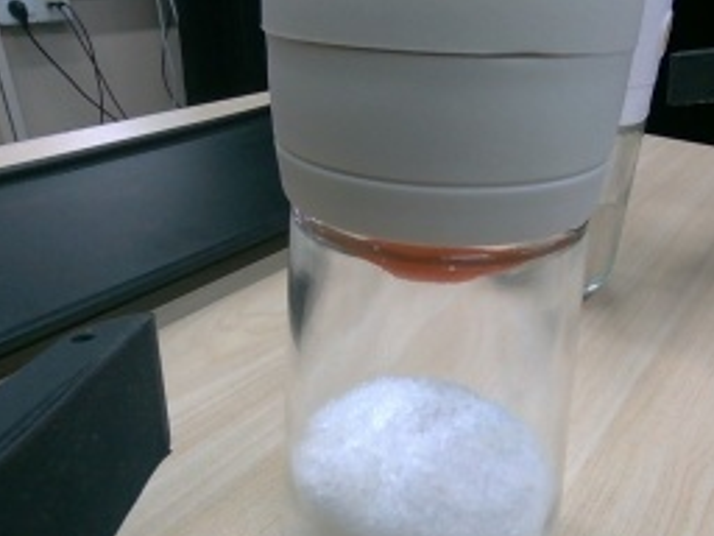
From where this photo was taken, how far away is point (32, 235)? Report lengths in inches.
12.7 inches
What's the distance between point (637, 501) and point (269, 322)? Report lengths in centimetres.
15.1 centimetres
